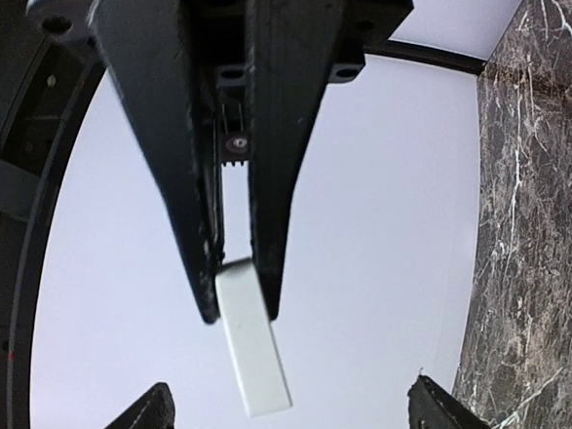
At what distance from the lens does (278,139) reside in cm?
6.5

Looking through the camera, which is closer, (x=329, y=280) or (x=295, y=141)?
(x=295, y=141)

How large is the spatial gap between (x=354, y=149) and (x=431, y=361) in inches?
16.66

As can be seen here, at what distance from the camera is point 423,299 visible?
548 mm

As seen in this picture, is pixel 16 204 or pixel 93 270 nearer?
pixel 93 270

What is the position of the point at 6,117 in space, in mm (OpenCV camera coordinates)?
(-2406, -853, 2095)

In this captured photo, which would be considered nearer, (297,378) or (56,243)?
(297,378)

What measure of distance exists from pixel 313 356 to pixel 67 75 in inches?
125.09

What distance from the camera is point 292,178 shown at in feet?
0.23

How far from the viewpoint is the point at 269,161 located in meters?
0.07

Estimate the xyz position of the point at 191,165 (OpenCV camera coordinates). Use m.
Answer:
(-0.019, -0.010, 0.065)

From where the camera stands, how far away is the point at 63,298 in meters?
0.64

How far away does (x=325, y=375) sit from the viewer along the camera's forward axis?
0.54m

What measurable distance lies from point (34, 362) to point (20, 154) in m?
2.60

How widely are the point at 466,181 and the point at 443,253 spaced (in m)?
0.15

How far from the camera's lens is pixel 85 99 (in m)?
2.35

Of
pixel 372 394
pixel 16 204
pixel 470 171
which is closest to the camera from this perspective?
pixel 372 394

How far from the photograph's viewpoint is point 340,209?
2.008ft

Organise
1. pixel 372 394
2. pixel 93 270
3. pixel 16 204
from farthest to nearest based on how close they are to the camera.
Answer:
pixel 16 204 > pixel 93 270 > pixel 372 394

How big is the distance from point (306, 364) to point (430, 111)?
55.4 centimetres

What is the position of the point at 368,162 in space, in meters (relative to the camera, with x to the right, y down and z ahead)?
(0.159, -0.100, 0.626)

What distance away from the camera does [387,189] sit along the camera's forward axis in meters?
0.61
